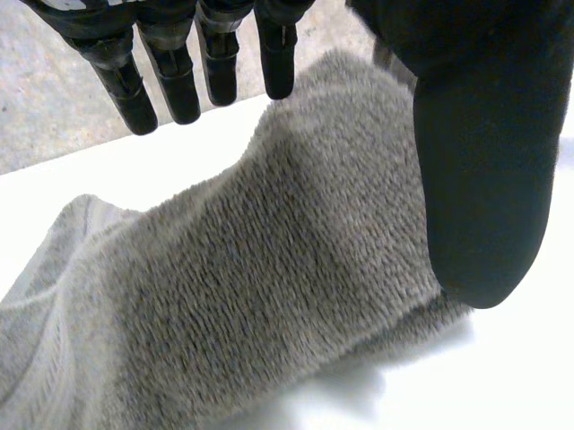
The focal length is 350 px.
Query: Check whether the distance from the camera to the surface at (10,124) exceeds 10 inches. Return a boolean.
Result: true
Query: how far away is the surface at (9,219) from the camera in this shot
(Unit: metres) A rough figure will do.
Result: approx. 0.44 metres
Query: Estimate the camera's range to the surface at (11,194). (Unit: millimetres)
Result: approx. 516 millimetres
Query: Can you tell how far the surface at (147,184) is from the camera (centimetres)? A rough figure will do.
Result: approx. 47 centimetres
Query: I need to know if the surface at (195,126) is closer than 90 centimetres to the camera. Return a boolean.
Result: true
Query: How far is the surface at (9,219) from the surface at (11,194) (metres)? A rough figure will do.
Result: approx. 0.10 metres
